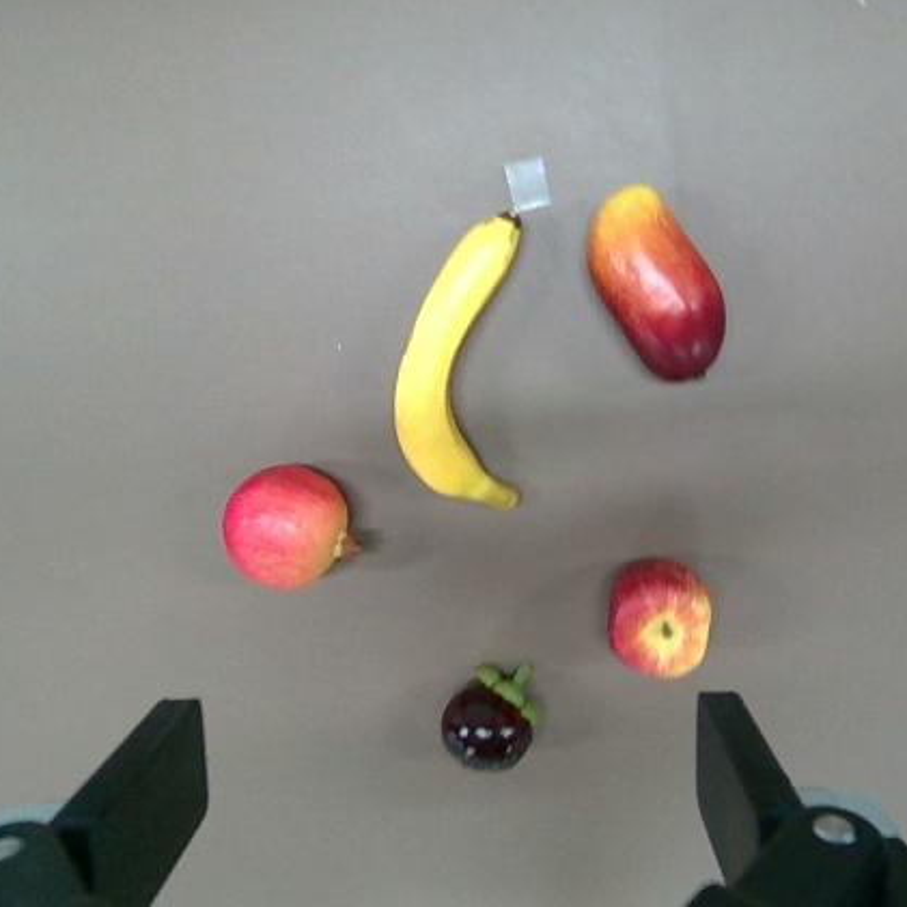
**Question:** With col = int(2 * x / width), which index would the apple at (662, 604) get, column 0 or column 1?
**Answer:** Column 1

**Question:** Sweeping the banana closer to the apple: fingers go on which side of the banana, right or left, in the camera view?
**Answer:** Left

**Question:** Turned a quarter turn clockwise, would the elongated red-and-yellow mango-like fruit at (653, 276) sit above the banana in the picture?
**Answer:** No

